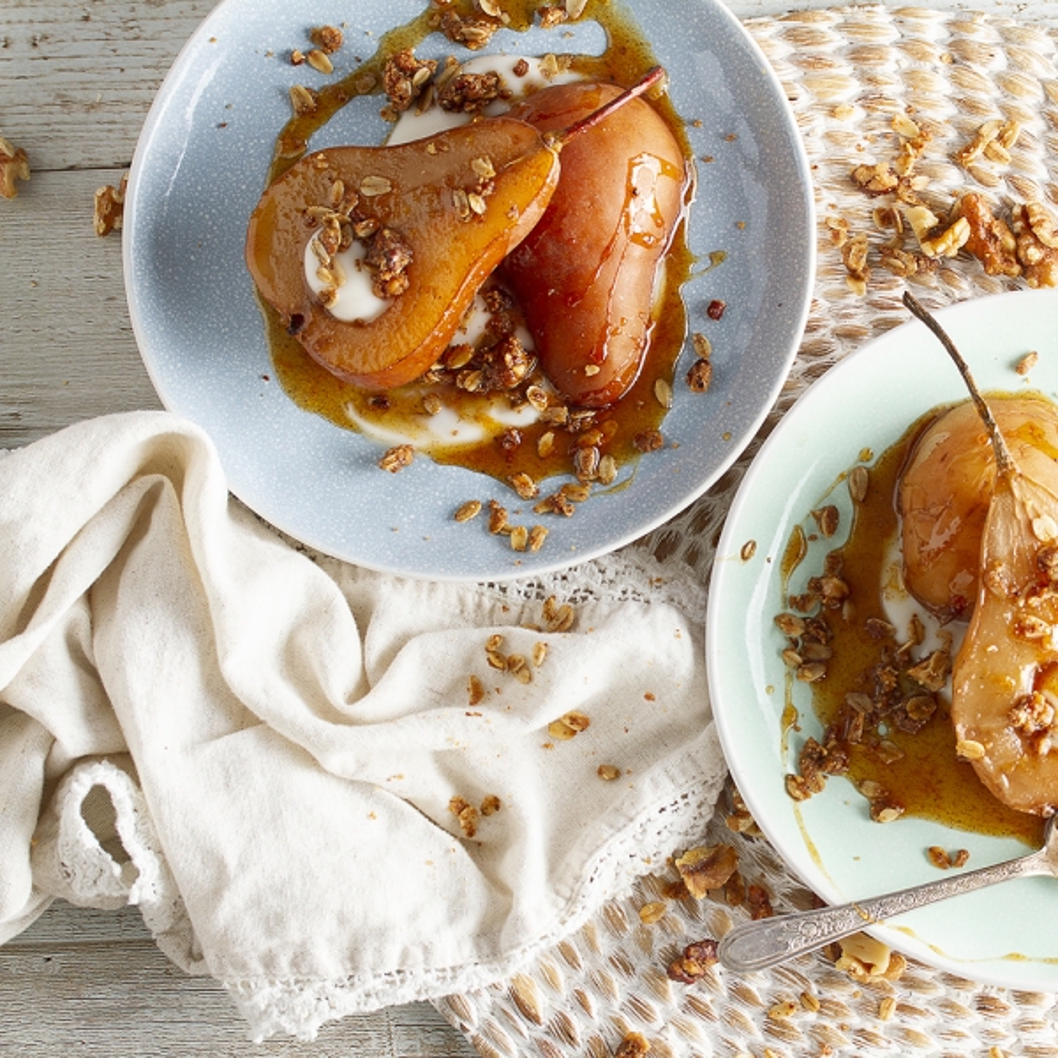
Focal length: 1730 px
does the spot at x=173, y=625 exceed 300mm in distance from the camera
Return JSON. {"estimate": true}
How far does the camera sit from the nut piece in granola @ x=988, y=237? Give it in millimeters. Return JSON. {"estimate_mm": 528}
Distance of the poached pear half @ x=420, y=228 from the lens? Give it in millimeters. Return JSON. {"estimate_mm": 474}
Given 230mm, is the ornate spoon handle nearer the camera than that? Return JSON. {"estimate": false}
